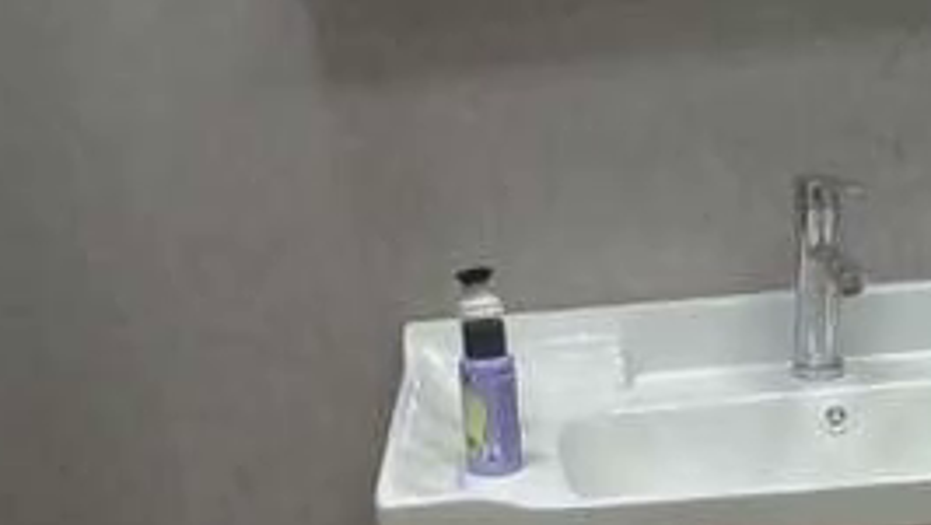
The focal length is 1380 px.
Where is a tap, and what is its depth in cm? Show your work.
Location: (824, 264)
Edge pixels: (826, 376), (830, 180)
Size in pixels = √((830 - 826)² + (376 - 180)²) = 196 px
Physical size ≈ 18.8 cm
Distance = focal length · physical size / size in pixels = 1380 · 18.8 / 196 = 132.4 cm
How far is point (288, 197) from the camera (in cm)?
134.9
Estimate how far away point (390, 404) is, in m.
1.395
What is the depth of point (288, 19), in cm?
131.1
